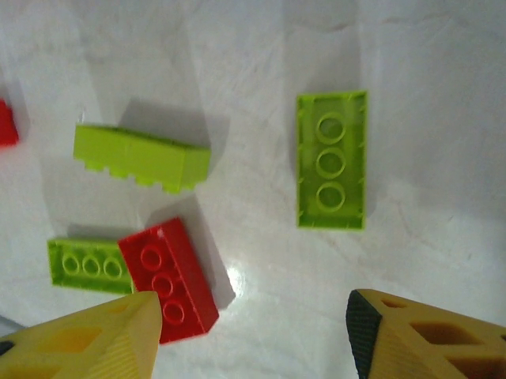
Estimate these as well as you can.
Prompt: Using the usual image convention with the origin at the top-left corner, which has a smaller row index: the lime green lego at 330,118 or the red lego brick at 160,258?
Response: the lime green lego

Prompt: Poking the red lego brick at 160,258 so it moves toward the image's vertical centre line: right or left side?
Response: left

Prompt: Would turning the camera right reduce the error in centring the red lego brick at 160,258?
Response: no

